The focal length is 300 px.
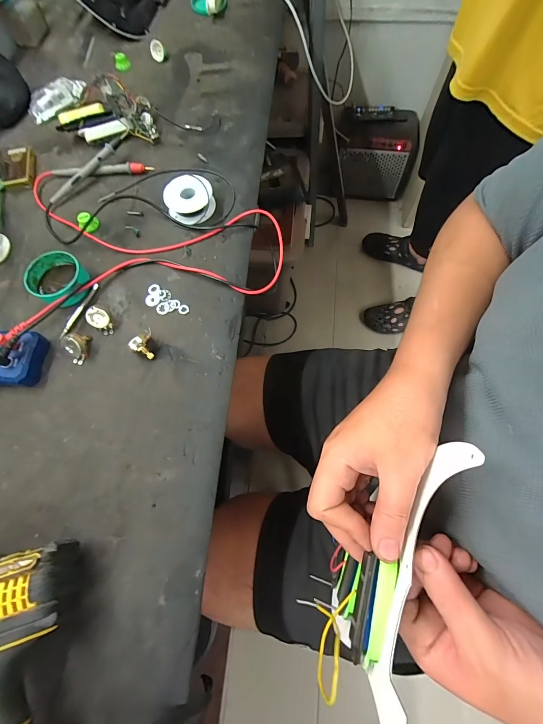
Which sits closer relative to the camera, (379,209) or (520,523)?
(520,523)

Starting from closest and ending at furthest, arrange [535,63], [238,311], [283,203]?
[238,311], [535,63], [283,203]

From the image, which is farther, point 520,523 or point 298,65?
point 298,65

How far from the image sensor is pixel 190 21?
0.545m

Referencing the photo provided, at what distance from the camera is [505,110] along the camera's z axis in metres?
0.487

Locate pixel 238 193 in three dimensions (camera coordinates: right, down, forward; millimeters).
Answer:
(-46, -231, 415)

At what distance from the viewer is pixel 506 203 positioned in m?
0.284

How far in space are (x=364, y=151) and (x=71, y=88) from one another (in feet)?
3.617

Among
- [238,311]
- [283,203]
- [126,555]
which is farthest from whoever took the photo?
[283,203]

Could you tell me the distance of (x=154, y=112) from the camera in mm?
439

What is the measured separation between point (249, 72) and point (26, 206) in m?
0.405

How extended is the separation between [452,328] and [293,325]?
93.9cm

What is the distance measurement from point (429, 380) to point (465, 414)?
65 mm

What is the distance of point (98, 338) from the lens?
1.122ft

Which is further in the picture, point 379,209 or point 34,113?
point 379,209

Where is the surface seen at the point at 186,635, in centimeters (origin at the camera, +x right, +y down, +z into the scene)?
(-7.0, 22.5, 25.0)

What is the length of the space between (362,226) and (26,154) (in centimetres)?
124.1

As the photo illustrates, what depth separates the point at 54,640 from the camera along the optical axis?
244mm

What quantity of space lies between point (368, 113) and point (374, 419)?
1419 millimetres

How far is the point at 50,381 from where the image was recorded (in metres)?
0.329

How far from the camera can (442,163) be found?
71.9 centimetres

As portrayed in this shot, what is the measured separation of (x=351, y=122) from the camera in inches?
46.23

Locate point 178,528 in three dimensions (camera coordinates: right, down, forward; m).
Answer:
(-0.085, 0.151, 0.275)
